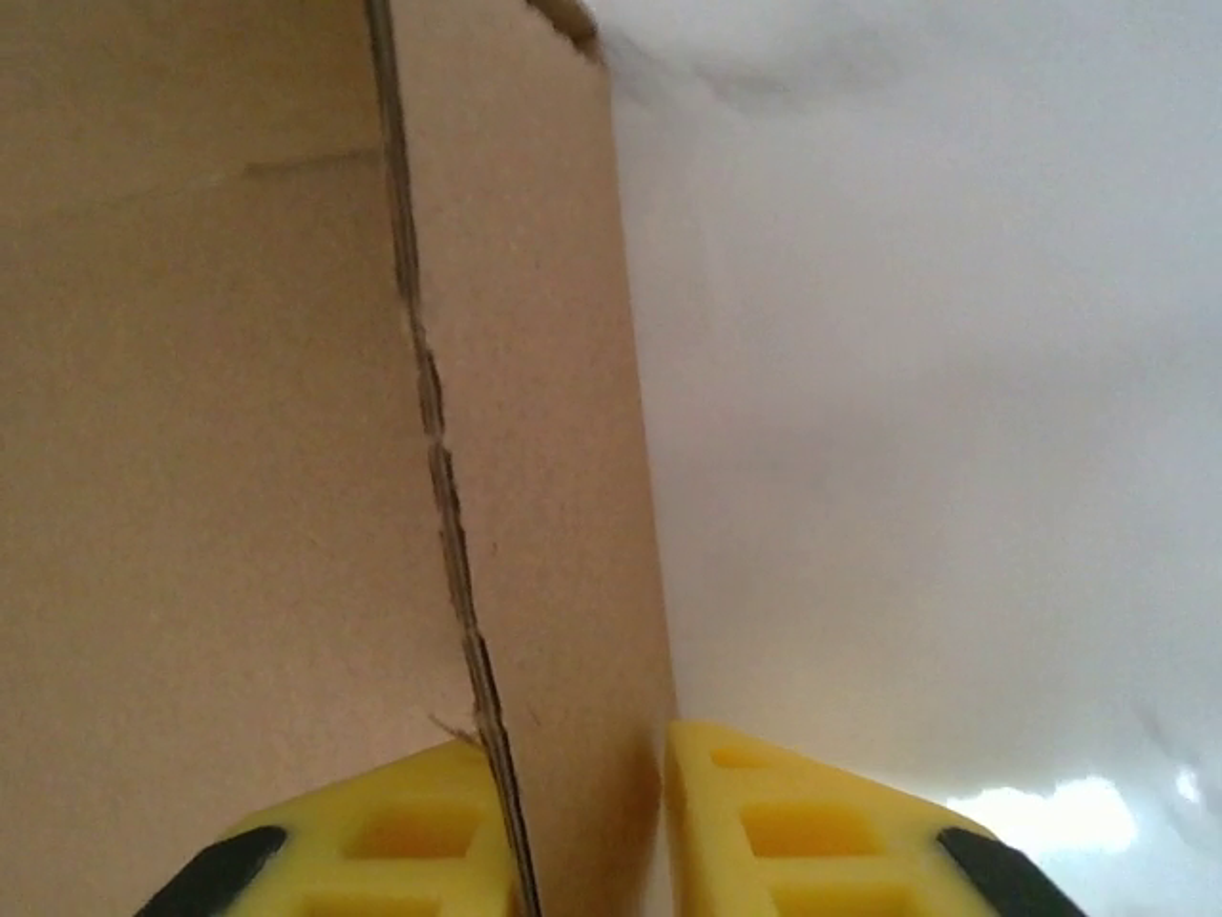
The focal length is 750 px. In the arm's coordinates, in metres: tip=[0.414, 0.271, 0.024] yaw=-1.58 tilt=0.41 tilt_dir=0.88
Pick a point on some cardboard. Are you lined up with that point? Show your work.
Cardboard: at (239, 619)
Where the gripper would land: (615, 754)
Offset right in the image ≈ -0.065 m
Offset up in the image ≈ 0.006 m
Image right, in the arm's axes = (cos(yaw), sin(yaw)) = (cos(-1.58), sin(-1.58)) = (-0.009, -1.000)
Image up, in the arm's axes = (-sin(yaw), cos(yaw)) = (1.000, -0.009)
Move = offset right × image right + offset up × image up = -0.065 × (-0.009, -1.000) + 0.006 × (1.000, -0.009) = (0.007, 0.065) m
Goal = tip + move = (0.414, 0.271) + (0.007, 0.065) = (0.421, 0.336) m
Length of the move = √(0.007² + 0.065²) = 0.065 m
Lined up (within 0.02 m)? 0.065 ≥ 0.02, so no
